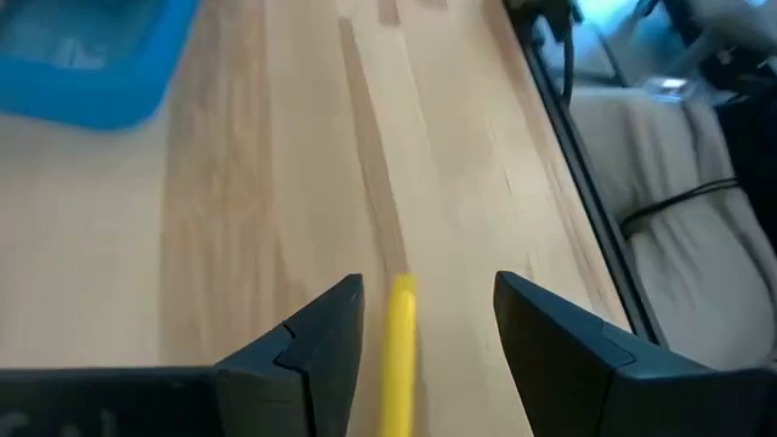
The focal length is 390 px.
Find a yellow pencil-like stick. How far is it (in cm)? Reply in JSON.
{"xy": [398, 352], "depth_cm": 16.3}
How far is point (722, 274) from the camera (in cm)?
54.7
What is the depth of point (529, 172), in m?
0.248
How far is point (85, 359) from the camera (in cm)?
13.6
